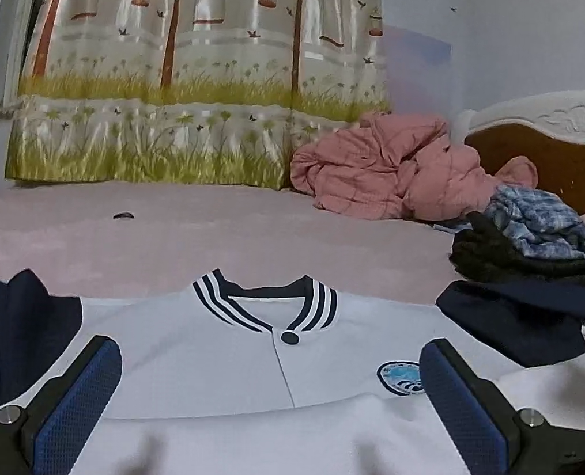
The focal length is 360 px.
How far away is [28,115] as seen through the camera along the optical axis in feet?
3.127

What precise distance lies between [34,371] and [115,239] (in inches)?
16.27

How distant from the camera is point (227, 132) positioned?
4.134 feet

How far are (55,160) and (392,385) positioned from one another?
1286 mm

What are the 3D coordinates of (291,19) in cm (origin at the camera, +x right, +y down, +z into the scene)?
(1.0, -83.8, 118.1)

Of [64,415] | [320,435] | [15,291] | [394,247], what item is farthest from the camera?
[394,247]

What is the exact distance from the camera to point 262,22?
1.120 metres

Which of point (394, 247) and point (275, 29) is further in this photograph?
point (275, 29)

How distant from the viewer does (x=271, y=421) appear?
0.180 metres

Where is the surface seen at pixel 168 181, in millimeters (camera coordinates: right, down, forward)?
(-472, -216, 1280)

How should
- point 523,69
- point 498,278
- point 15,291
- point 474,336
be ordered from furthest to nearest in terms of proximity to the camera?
point 523,69
point 498,278
point 474,336
point 15,291

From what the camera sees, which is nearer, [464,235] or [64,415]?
[64,415]

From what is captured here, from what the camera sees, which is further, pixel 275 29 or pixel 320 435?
pixel 275 29

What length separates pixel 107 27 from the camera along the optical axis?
3.274 ft

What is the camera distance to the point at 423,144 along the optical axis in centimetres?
107.7

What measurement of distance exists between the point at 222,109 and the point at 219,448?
123.3cm

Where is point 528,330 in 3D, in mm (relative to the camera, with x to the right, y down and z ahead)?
(299, 115, 362)

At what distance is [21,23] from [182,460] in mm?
1749

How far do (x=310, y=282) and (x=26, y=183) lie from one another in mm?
1195

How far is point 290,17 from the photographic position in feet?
3.867

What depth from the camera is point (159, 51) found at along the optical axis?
3.757ft

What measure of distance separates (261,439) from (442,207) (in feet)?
3.035

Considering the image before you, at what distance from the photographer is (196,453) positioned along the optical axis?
154mm
